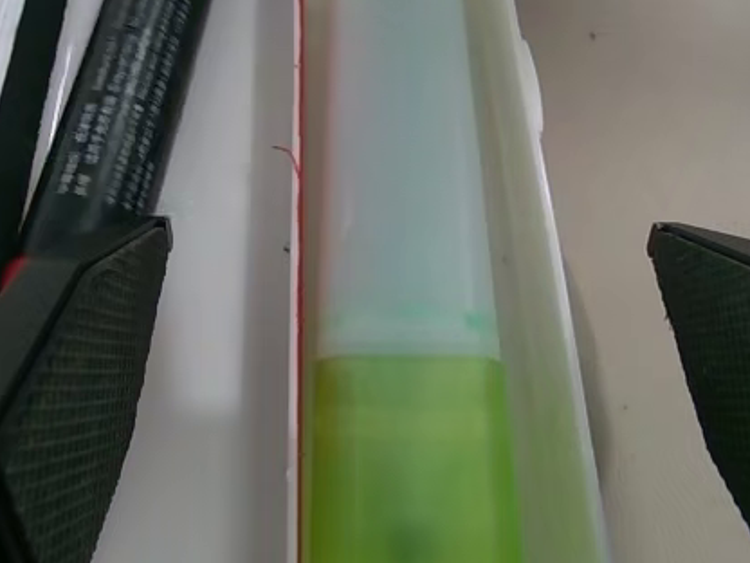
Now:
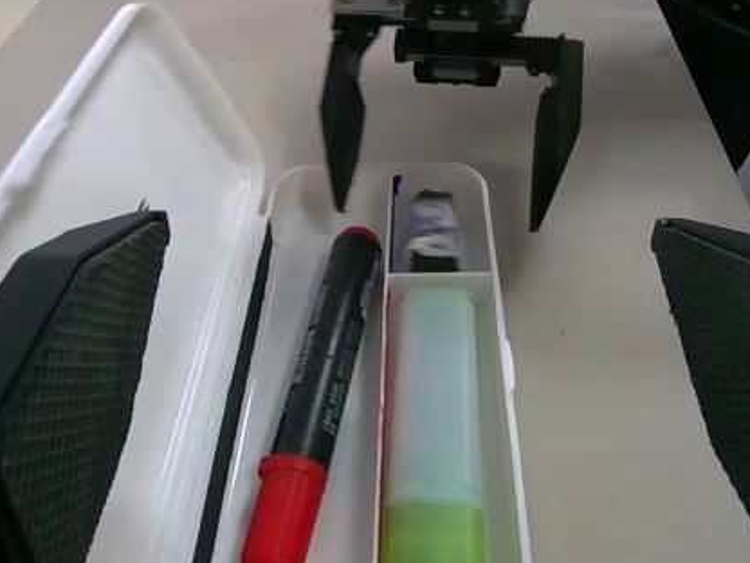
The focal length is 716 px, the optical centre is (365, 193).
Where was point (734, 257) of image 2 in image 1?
on the gripper
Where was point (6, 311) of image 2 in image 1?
on the gripper
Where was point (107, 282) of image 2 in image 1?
on the gripper
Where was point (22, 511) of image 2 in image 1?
on the gripper
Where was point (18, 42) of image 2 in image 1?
out of view
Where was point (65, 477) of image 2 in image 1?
on the gripper
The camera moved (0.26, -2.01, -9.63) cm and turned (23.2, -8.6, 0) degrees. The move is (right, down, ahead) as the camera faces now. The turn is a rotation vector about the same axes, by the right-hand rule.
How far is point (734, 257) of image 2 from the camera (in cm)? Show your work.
In image 1: it moves with the camera, so can't triangulate
Depth ≈ 8.1 cm
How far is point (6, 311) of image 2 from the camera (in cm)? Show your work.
In image 1: it moves with the camera, so can't triangulate
Depth ≈ 6.7 cm
